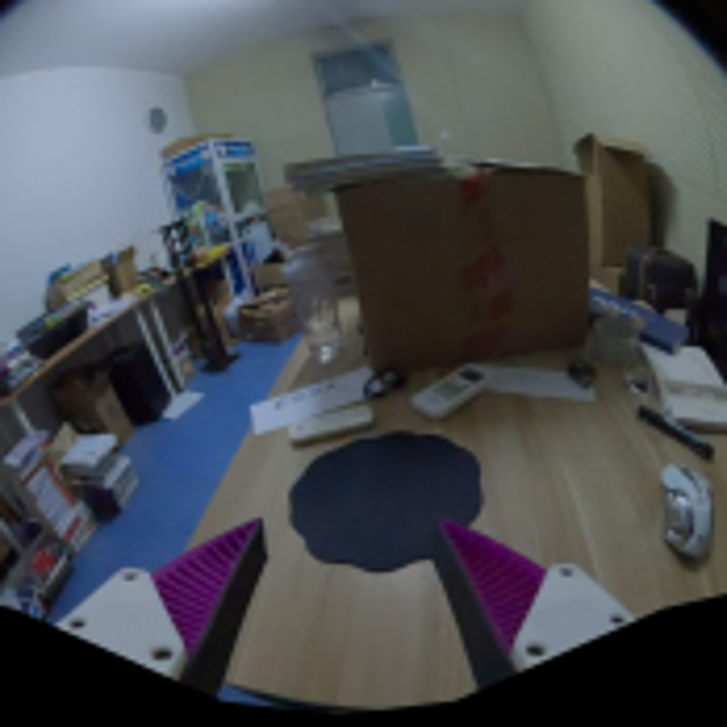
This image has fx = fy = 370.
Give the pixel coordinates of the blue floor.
x=156, y=503
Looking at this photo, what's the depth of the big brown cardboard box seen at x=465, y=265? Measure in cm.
52.9
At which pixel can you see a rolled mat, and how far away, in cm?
Not found.
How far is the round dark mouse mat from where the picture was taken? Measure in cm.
38.6
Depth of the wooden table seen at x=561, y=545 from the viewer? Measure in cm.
27.7
